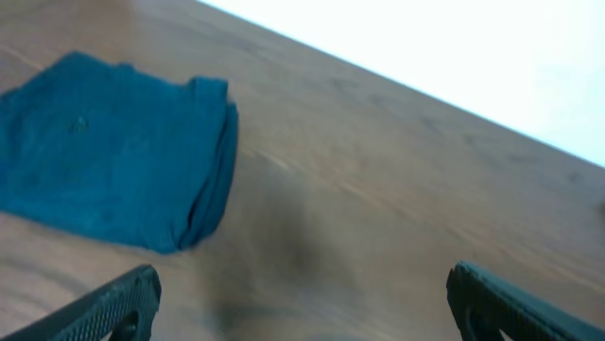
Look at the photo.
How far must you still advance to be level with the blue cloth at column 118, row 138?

280 mm ahead.

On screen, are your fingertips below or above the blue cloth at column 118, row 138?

The fingertips appear below the blue cloth at column 118, row 138 in the image.

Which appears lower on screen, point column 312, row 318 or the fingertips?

Point column 312, row 318 is lower in the 2D image.

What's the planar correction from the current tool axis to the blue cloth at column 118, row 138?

The gripper should go 228 mm to the left and 56 mm down.

